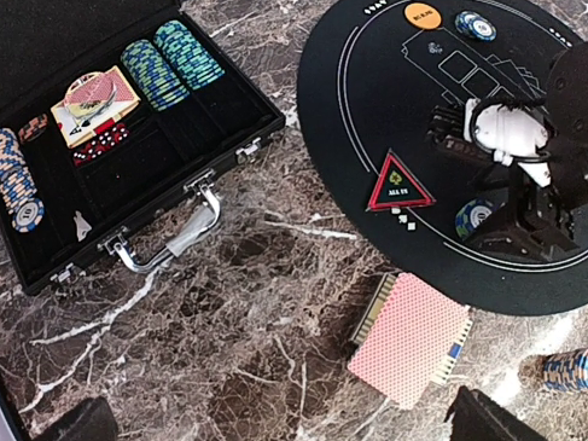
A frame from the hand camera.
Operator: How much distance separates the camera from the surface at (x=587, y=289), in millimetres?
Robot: 357 mm
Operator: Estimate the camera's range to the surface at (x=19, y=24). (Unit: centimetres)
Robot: 32.9 cm
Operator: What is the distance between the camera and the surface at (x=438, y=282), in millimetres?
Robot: 362 mm
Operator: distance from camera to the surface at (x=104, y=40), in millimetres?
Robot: 407 mm
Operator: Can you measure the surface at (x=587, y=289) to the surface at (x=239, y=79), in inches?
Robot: 16.8 in
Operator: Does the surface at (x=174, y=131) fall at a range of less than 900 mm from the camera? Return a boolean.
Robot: true
